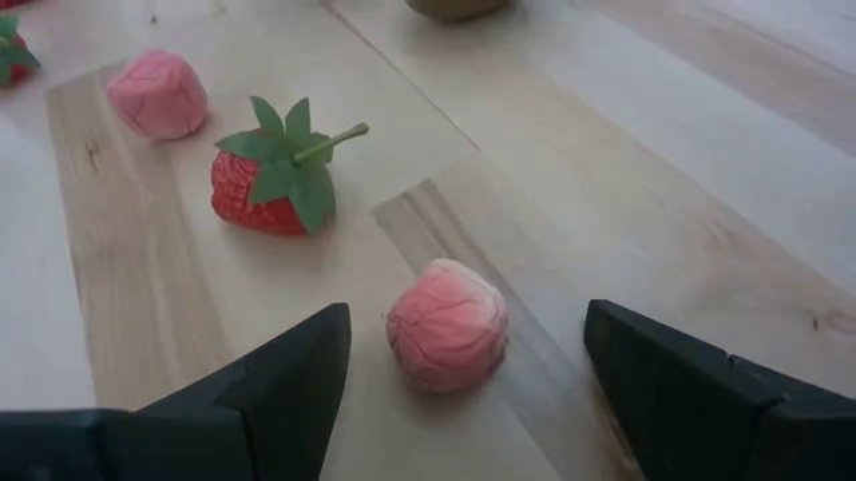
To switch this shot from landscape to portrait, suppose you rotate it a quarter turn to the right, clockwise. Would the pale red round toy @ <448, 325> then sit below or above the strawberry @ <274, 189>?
below
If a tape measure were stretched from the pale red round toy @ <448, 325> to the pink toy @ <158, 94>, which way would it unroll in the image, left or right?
left
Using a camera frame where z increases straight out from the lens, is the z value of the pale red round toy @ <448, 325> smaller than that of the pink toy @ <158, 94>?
yes
